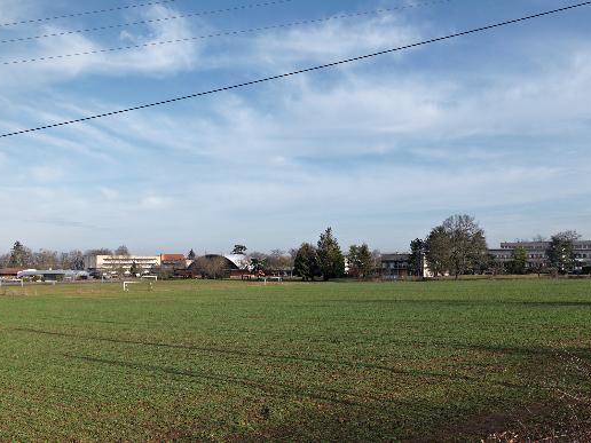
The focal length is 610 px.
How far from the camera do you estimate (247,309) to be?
39.3 meters

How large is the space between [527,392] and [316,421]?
4.58m

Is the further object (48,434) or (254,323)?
(254,323)

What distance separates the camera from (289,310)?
37024mm

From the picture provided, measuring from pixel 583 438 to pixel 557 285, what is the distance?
6562 cm

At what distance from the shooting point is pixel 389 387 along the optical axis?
1297cm

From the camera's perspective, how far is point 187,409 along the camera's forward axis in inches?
458

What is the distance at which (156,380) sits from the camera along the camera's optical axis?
14722mm

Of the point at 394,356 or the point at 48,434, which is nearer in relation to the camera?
the point at 48,434

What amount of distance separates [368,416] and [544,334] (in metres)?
12.6

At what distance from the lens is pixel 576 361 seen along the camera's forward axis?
50.4 feet

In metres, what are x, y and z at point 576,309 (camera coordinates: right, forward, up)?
(14.58, 30.93, -4.59)

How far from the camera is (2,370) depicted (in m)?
17.2

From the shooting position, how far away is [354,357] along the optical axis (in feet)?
56.4

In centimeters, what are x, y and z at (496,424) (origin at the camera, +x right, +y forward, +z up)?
(326, 974, -329)

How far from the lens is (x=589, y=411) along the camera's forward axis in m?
9.02

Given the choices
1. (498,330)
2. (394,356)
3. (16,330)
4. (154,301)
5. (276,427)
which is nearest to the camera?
(276,427)

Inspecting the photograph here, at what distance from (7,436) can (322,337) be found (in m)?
13.6

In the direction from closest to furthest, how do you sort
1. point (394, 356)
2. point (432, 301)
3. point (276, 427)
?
point (276, 427) → point (394, 356) → point (432, 301)

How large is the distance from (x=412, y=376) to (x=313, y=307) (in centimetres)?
2558

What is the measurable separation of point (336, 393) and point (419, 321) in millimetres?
15713

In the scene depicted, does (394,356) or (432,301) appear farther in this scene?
(432,301)

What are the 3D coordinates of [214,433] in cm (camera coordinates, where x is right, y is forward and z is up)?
(-128, 994, -339)
